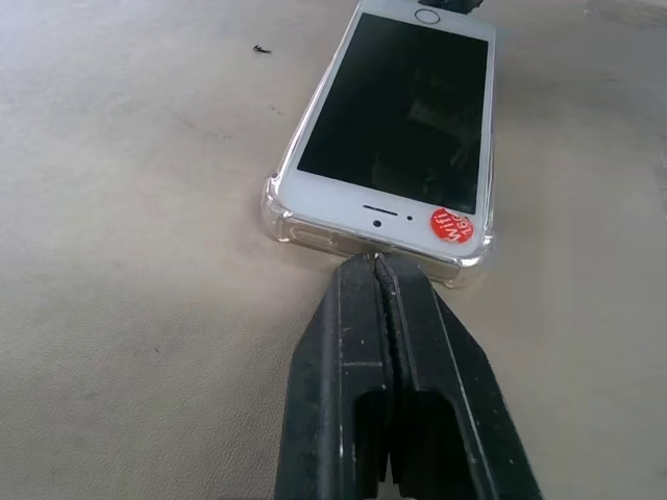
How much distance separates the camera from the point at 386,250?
10.7cm
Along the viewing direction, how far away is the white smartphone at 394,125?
12.6cm
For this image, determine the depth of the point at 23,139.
11.9cm
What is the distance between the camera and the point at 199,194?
11.4cm
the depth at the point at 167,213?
11.0cm
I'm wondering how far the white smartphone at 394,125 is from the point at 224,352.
8.3cm
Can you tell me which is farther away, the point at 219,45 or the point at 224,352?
the point at 219,45
